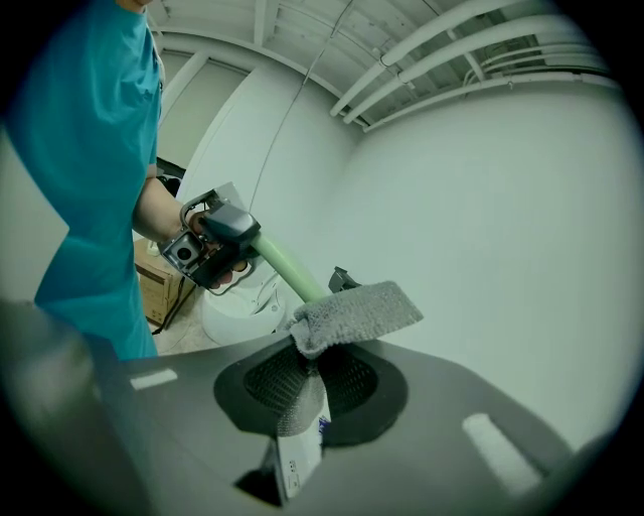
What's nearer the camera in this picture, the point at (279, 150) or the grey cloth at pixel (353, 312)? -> the grey cloth at pixel (353, 312)
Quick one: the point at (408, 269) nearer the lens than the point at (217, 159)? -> yes
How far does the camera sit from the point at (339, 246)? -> about 112.8 cm
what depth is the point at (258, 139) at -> about 130.2 cm
